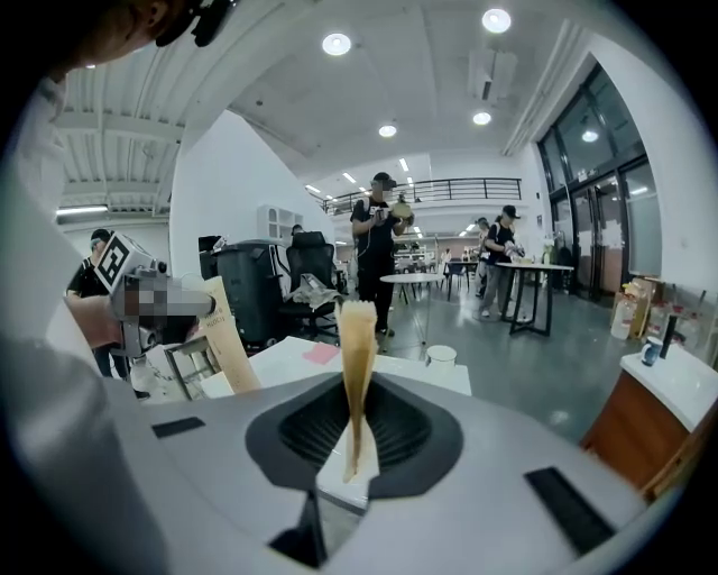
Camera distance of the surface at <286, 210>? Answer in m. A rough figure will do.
about 3.03 m

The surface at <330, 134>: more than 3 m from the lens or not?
yes

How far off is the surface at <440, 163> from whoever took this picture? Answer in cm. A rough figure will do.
about 504 cm

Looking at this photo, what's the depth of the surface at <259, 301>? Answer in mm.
about 1378 mm

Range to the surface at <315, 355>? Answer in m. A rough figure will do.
about 0.58 m

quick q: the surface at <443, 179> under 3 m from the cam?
no

